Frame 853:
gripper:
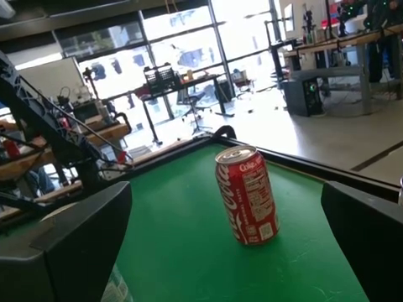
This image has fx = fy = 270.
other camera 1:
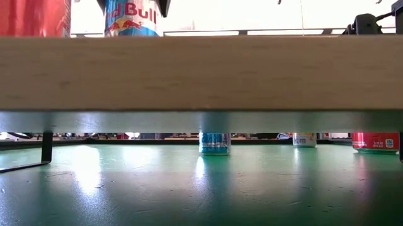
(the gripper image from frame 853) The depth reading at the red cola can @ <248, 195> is 1 foot.
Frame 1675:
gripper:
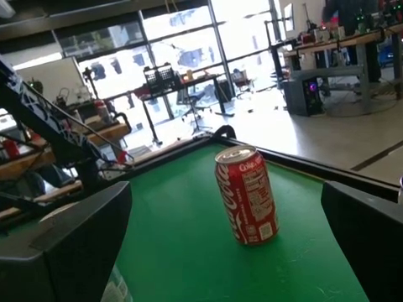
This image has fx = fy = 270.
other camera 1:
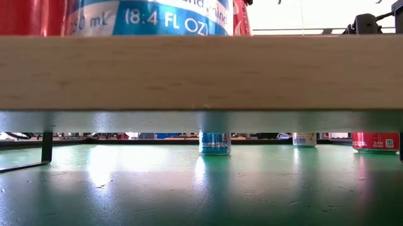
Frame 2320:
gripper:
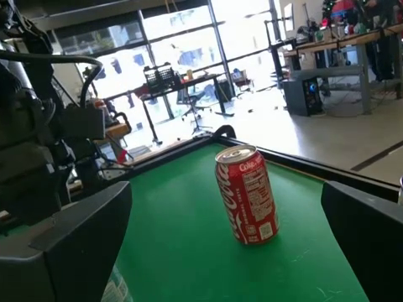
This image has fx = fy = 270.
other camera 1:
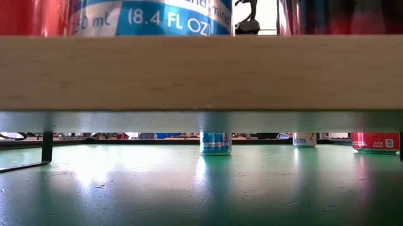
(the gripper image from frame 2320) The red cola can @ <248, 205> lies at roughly 1 foot from the camera.
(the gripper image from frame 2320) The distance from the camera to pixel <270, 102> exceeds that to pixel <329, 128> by 5 feet.
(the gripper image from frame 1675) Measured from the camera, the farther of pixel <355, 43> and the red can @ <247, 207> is pixel <355, 43>.
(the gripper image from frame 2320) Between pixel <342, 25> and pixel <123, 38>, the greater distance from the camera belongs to pixel <123, 38>.
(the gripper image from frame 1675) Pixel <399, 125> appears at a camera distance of 8 feet.
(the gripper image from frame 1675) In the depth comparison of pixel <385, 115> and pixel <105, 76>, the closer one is pixel <385, 115>.
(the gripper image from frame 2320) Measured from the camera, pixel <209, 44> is 15 feet away.
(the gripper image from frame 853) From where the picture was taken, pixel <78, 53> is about 13 feet away.
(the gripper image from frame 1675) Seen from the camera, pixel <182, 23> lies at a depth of 15 feet.
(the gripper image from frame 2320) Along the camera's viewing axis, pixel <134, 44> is 14 feet out.
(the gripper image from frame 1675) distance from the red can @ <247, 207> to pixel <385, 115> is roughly 10 feet
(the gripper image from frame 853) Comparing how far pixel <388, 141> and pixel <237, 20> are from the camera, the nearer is pixel <388, 141>.
